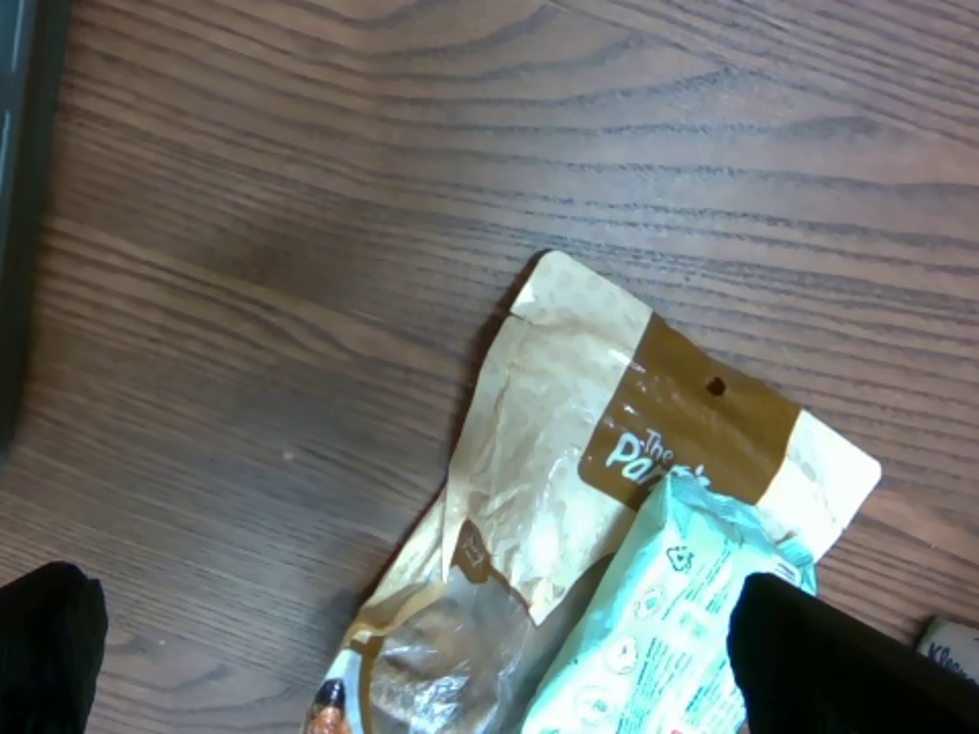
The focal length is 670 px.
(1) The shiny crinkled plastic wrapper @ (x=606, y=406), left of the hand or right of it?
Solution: The answer is right.
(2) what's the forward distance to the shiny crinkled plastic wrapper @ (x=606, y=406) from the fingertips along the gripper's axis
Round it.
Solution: 12 cm more.
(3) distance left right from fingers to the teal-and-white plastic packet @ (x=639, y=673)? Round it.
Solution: Roughly 8 cm to the right for the teal-and-white plastic packet @ (x=639, y=673).
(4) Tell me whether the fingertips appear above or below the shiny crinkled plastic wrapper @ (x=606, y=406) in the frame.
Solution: The fingertips appear below the shiny crinkled plastic wrapper @ (x=606, y=406) in the frame.
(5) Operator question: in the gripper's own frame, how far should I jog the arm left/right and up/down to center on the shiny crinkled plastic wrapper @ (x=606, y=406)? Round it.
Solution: The sideways and vertical offset from the gripper's axis to the shiny crinkled plastic wrapper @ (x=606, y=406) is 7 cm to the right and 4 cm down.
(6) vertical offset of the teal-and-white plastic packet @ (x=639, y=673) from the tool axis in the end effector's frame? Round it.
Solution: The TCP, moving up or down in the gripper's frame to center on the teal-and-white plastic packet @ (x=639, y=673), needs to go 11 cm down.
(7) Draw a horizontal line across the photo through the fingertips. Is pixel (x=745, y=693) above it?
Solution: No.
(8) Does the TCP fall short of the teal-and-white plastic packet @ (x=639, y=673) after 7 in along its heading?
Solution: No
